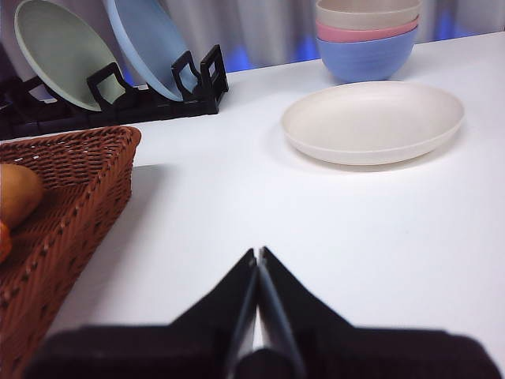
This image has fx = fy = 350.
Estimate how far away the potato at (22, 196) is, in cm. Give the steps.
Actual span ≈ 5.4 cm
Edge pixels: (22, 166), (22, 222)
Span in the image = 222 - 166 = 56 px
Distance = focal length × actual span / span in the image = 350 × 5.4 / 56 = 33.8 cm
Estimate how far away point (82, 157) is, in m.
0.40
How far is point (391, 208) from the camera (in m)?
0.31
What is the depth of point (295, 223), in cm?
31.2
